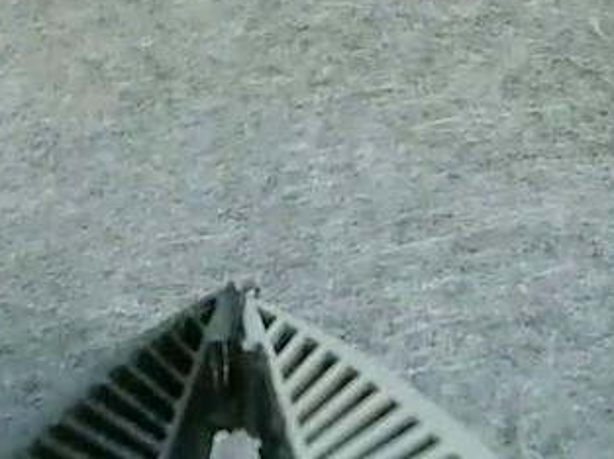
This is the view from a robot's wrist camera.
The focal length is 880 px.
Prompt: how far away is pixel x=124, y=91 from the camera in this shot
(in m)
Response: 0.272 metres, roughly.

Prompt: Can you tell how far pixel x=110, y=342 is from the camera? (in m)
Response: That's 0.219 metres.

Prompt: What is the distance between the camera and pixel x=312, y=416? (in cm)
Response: 10.4 centimetres, roughly.

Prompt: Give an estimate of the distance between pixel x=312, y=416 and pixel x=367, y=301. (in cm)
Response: About 11.8 centimetres.

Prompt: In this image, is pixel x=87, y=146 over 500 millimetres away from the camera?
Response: No.

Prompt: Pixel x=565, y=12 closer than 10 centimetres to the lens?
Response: No.

